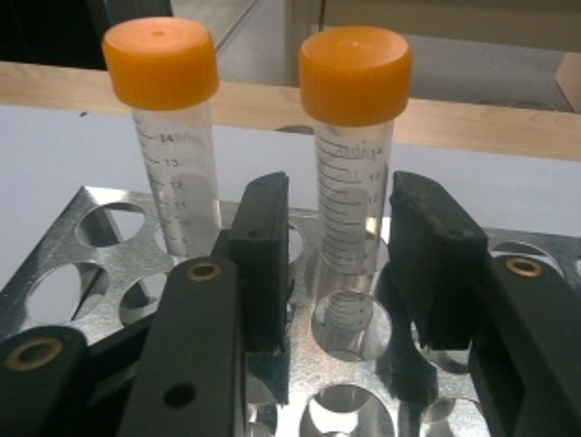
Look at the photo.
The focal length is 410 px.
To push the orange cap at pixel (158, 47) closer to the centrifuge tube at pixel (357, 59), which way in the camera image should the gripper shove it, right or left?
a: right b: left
a
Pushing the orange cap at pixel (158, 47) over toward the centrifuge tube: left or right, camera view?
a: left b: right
b
